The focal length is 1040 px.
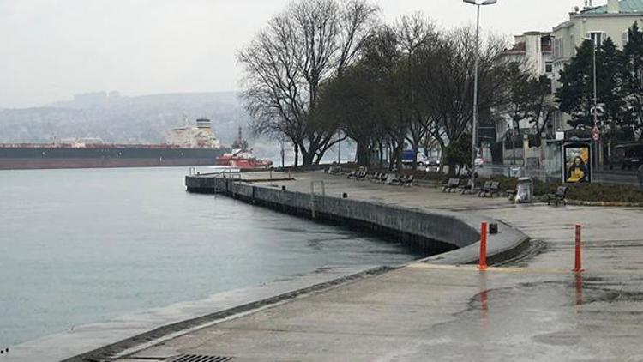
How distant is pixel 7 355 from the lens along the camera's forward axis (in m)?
11.5

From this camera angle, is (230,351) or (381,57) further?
(381,57)

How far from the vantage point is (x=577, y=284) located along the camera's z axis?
56.2ft

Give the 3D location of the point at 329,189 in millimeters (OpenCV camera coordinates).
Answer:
(530, 530, 67812)

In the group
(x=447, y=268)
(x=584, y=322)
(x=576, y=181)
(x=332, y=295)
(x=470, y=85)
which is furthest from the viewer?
(x=470, y=85)

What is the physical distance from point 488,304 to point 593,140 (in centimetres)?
5765

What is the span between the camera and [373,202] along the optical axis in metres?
49.3

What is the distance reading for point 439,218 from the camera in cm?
3675

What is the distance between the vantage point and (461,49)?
226 ft

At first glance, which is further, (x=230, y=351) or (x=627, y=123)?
(x=627, y=123)

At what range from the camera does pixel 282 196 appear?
6719cm

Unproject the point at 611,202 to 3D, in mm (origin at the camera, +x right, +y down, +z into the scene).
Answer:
(10476, 758, 37625)

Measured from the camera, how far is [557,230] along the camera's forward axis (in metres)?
28.3

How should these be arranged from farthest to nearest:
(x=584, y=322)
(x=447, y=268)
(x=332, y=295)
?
(x=447, y=268), (x=332, y=295), (x=584, y=322)

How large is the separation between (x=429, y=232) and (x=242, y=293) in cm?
2141

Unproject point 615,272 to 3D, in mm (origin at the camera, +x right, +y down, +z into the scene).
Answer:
(5256, 1634, 18656)

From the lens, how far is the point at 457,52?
2653 inches

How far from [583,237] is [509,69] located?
4931 centimetres

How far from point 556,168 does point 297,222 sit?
47.0 feet

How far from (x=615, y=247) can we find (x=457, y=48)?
46401 mm

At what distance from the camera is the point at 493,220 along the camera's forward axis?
31.2 meters

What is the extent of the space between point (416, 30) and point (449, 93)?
11.0 m

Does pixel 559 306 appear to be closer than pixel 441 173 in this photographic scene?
Yes
